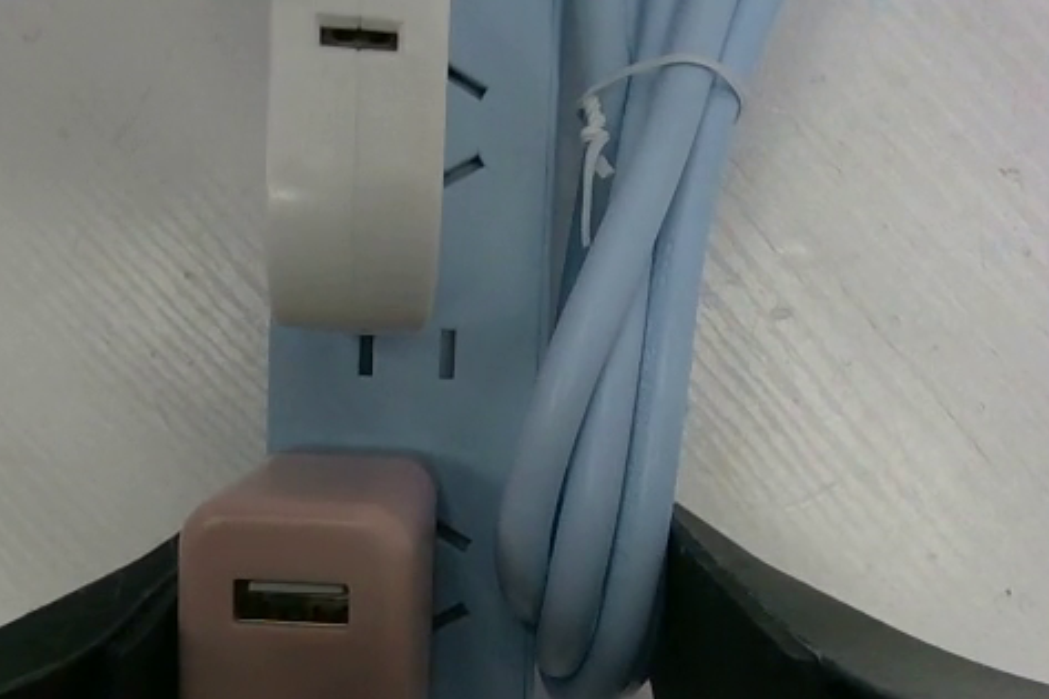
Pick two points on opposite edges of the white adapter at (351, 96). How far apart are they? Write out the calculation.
True size ≈ 1.6 cm
Edges: (269, 94), (444, 99)
Apparent size = √((444 - 269)² + (99 - 94)²) = 175 px
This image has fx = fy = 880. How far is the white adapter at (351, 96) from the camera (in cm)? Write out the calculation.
Depth = focal length × true size / apparent size = 880 × 1.6 / 175 = 8.0 cm
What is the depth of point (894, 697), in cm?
6.4
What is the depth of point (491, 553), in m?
0.133
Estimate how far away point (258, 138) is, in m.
0.161
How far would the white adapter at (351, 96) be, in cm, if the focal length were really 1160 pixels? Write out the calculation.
Depth = focal length × true size / apparent size = 1160 × 1.6 / 175 = 10.6 cm
